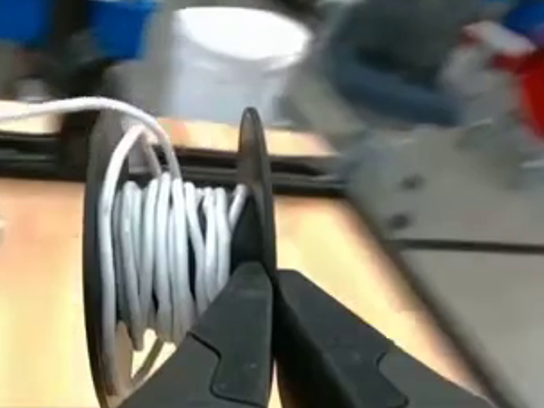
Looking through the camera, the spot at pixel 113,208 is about 12 centimeters away.
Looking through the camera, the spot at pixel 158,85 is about 271 centimeters away.
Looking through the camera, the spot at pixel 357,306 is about 64 centimeters away.
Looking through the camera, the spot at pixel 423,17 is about 237 centimeters away.
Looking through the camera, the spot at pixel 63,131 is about 63 centimeters away.
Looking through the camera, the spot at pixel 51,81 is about 56 centimeters away.
